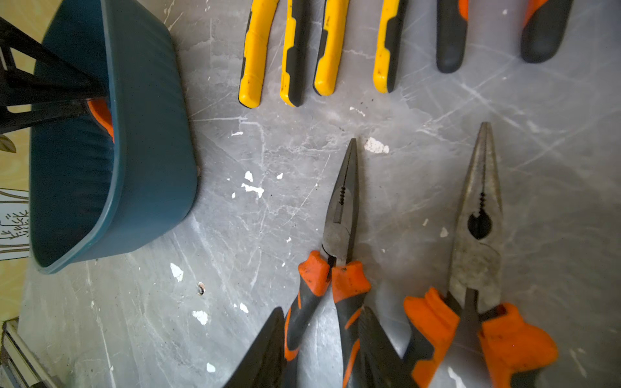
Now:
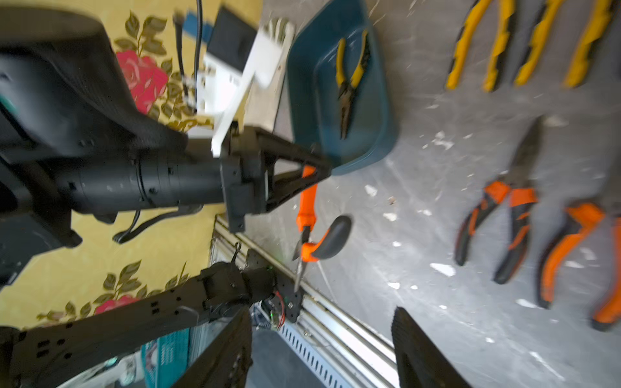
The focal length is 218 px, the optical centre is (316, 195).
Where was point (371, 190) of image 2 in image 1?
[177, 271]
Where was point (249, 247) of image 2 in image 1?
[39, 379]
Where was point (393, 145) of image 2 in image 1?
[196, 195]
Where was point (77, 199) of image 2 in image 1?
moved
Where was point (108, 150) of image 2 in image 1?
moved
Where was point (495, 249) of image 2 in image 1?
[333, 376]
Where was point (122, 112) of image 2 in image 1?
moved
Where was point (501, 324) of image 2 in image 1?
out of view
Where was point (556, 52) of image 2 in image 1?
[361, 44]
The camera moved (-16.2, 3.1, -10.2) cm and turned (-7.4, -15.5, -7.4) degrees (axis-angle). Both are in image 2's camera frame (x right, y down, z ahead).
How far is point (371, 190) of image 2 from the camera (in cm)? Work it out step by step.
Match in image 1: (177, 271)
Lens distortion: small
With the camera's turn undone = (177, 271) rotated by (7.4, 15.5, 7.4) degrees = (246, 221)
Parallax in x = 246 - 371 = -125 px
Pixels from centre = 246 - 316 = -70 px
Depth = (focal length * move right - pixels from centre * move ahead) / parallax = (218 * (-16.2) - (-70) * (-10.2)) / (-125) = (-3531.6 - 714) / (-125) = -4245.6 / (-125) = 34.0 cm
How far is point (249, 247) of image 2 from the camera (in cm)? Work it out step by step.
Match in image 1: (39, 379)
Lens distortion: small, but non-square pixels can throw off triangulation
Depth by eye: about 54.8 cm
